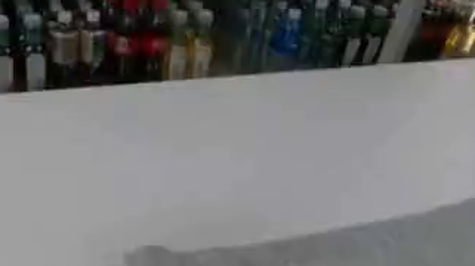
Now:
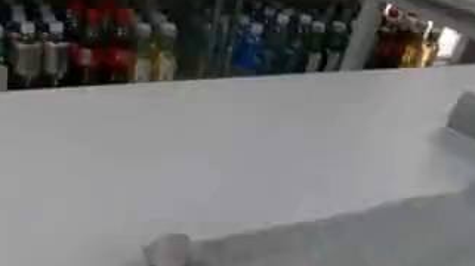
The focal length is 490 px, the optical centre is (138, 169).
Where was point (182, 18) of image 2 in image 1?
[219, 4]
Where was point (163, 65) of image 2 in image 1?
[199, 53]
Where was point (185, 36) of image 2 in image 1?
[222, 22]
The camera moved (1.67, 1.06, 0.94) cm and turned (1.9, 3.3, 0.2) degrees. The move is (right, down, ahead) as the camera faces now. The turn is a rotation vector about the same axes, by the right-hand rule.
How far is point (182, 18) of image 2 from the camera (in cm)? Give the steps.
Match in image 1: (219, 4)
Lens distortion: small
Without the rotation = (219, 4) rotated by (-1.9, -3.3, -0.2) degrees = (189, 23)
Shift in x = 189 - 182 = 7 px, too small to triangulate
Depth ≈ 127.2 cm
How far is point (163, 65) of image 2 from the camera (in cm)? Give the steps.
Match in image 1: (199, 53)
Lens distortion: small
Without the rotation = (199, 53) rotated by (-1.9, -3.3, -0.2) degrees = (170, 70)
Shift in x = 170 - 163 = 7 px, too small to triangulate
Depth ≈ 123.2 cm
